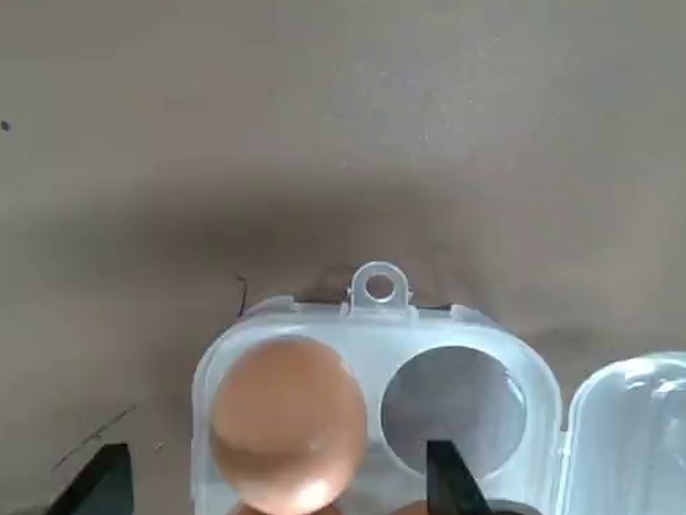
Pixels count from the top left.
The end effector points straight at the egg located at <288, 409> after shifting 3 mm right and 21 mm up.
